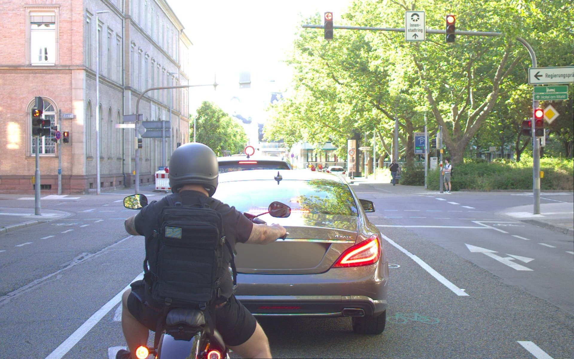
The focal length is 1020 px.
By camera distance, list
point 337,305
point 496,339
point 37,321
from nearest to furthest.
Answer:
point 337,305
point 496,339
point 37,321

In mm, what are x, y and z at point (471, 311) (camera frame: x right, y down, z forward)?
(1934, 1390, 10602)

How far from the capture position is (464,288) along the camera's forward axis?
12501 millimetres

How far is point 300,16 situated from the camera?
7521 centimetres

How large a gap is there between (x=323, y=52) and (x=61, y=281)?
61.5 meters

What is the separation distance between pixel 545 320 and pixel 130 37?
51.8 meters

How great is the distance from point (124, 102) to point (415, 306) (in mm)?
48115

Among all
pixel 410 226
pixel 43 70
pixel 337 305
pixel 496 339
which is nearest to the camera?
pixel 337 305

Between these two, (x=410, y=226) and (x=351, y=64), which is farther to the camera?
(x=351, y=64)

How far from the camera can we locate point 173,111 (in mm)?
79095

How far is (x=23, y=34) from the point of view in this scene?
4831cm

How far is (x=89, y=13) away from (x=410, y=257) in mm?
34855

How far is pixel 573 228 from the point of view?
23890mm

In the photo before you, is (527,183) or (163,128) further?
(163,128)

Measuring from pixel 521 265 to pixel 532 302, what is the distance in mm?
4268

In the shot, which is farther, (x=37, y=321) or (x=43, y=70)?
(x=43, y=70)

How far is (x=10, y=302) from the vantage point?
38.5ft

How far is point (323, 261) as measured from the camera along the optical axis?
7949 mm

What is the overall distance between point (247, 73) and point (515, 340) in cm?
4344

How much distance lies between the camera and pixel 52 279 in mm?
13737

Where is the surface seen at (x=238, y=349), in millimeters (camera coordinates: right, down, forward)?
(-241, 885, 5249)

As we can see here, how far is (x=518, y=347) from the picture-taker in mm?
8642

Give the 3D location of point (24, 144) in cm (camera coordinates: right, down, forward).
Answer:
(-1232, -150, 4836)
